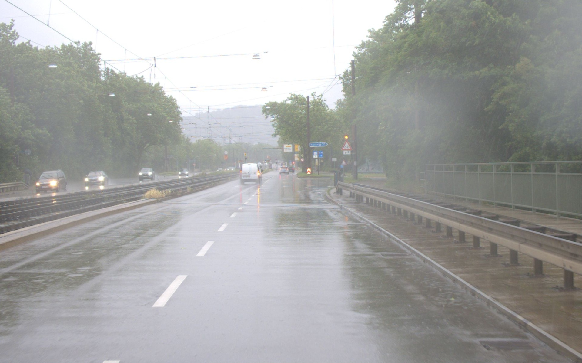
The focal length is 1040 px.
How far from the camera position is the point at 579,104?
35.5m

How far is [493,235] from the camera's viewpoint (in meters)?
14.2

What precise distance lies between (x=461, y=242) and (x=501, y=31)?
23449 mm

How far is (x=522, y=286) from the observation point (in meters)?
11.9

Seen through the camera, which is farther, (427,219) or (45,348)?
(427,219)

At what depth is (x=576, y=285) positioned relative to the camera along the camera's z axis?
11.4m

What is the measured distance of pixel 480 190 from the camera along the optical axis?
115 ft

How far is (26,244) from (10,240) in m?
0.68

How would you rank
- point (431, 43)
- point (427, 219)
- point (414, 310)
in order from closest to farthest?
point (414, 310) → point (427, 219) → point (431, 43)

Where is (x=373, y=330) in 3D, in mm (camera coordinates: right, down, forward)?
(776, 1393, 9527)

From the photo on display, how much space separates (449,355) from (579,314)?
2117 mm

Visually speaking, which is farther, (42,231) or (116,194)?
(116,194)

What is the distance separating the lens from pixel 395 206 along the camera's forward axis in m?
30.1

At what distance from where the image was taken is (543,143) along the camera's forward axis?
120 ft

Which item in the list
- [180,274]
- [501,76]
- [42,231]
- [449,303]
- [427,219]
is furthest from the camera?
[501,76]

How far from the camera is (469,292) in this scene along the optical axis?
1204 cm

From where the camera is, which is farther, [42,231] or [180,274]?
[42,231]

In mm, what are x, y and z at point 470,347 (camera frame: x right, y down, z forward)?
(1517, 1412, 8680)

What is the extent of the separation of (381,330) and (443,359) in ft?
5.37

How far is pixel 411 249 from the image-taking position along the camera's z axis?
1901cm

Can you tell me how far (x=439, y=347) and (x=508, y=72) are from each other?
105 feet

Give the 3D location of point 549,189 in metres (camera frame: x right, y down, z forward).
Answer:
(6.44, 0.29, 25.66)

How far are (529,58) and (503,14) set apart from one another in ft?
6.46
